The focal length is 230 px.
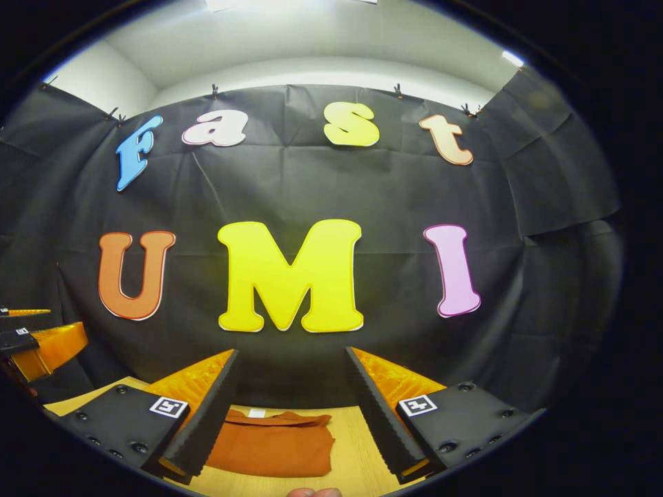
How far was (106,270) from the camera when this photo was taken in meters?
0.398

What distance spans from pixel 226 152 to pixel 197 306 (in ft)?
1.649

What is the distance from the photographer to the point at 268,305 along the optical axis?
471 millimetres

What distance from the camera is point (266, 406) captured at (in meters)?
0.462

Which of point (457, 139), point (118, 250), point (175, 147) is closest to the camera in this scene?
point (118, 250)

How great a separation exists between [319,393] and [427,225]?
1.996 feet

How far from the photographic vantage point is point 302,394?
18.59 inches

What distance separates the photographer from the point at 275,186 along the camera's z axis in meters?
0.548

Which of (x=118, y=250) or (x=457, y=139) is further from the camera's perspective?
(x=457, y=139)

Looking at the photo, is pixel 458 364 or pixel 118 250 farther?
pixel 458 364

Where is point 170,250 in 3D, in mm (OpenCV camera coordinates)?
(-416, 2, 467)

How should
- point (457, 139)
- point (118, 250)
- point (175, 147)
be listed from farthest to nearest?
point (457, 139), point (175, 147), point (118, 250)

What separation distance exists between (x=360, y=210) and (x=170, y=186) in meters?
0.558

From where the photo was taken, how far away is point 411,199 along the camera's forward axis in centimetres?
61.0

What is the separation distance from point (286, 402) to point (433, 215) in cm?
74.3

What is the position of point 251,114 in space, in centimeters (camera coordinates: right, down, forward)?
(-25.2, -53.9, 60.6)

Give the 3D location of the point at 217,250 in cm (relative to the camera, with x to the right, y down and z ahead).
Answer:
(-27.7, 0.4, 48.7)

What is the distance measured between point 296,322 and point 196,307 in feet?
0.821

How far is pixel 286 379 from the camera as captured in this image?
1.509 feet

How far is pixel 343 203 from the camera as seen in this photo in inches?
22.29

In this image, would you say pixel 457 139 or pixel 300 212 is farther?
pixel 457 139

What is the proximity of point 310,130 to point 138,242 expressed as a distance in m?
0.659

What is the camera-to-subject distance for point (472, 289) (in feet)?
1.872
